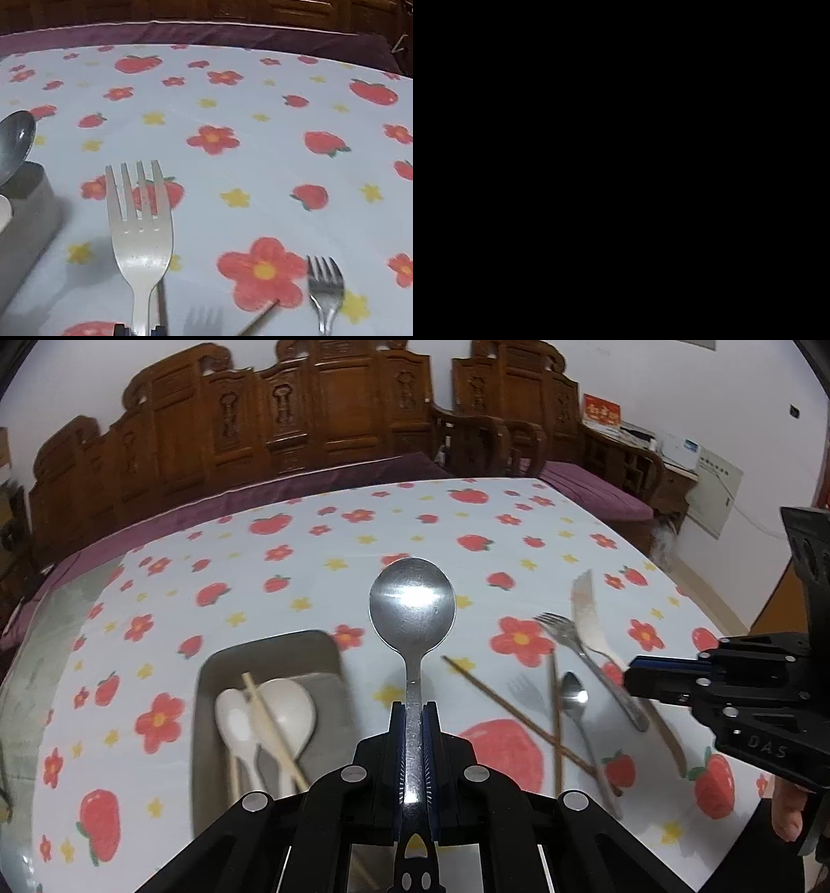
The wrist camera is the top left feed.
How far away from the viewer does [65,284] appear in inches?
10.31

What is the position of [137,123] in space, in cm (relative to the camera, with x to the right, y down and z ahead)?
(-8.3, -5.7, 45.1)

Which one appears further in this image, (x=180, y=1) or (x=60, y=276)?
(x=180, y=1)

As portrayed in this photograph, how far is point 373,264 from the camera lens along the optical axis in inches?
10.78

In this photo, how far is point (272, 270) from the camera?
272 millimetres

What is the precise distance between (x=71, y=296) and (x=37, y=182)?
0.12m

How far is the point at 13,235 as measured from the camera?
248 millimetres

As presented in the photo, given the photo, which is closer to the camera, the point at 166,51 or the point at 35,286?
the point at 35,286

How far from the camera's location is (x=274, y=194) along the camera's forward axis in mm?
340

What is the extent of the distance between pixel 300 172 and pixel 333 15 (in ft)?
3.23

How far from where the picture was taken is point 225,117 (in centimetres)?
45.4

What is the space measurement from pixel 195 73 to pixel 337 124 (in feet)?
0.77

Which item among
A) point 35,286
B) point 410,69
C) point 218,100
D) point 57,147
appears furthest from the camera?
point 410,69

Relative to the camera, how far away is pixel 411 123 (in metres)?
0.46

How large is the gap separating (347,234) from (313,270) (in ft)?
0.20

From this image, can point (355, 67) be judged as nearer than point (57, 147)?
No

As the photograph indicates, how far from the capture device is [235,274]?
0.27 m

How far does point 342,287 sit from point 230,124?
0.25m

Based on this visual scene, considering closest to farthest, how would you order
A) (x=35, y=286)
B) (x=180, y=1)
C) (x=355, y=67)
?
(x=35, y=286), (x=355, y=67), (x=180, y=1)

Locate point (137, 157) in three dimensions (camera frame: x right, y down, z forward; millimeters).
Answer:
(-73, -12, 392)

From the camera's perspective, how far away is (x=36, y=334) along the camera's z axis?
225 mm

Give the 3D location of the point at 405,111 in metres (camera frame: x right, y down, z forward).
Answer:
(0.292, -0.094, 0.482)

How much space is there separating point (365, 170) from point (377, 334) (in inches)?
7.45
